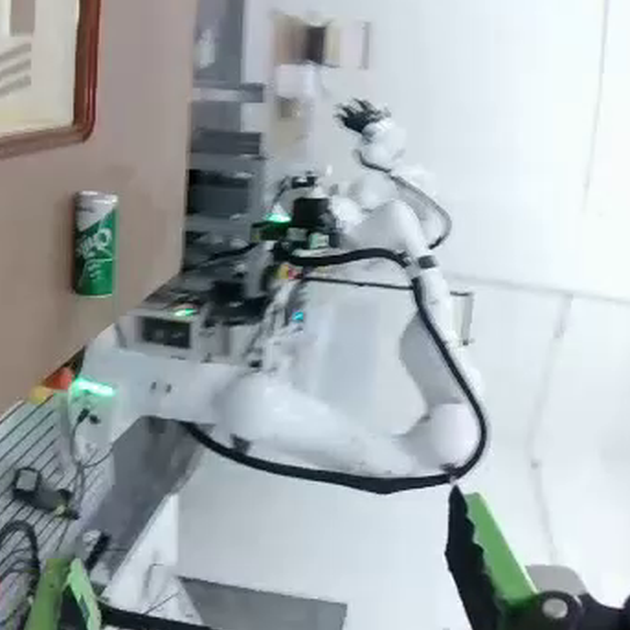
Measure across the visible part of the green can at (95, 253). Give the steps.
True span: about 13.6 cm
Edges: (95, 191), (95, 296)
Span in the image = 296 - 191 = 105 px
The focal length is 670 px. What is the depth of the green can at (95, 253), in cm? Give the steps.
Distance = focal length * true span / span in the image = 670 * 13.6 / 105 = 86.8 cm
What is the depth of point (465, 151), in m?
4.038
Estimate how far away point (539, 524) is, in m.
3.869
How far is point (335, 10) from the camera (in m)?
3.944
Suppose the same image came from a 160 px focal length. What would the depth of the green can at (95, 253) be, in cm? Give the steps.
Distance = focal length * true span / span in the image = 160 * 13.6 / 105 = 20.7 cm
